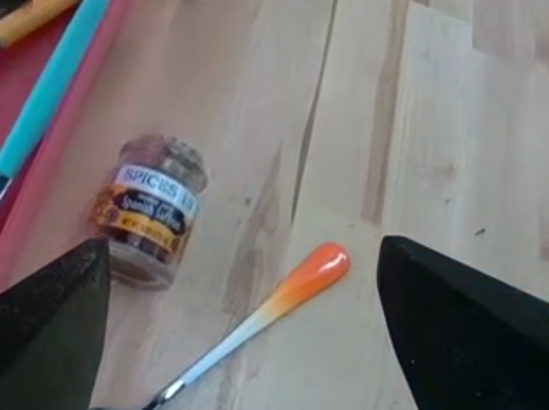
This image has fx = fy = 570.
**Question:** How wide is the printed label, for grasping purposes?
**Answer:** 26 millimeters

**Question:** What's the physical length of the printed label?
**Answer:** 36 millimeters

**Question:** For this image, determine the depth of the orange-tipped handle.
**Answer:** 240 millimeters

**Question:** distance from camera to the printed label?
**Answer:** 216 millimeters

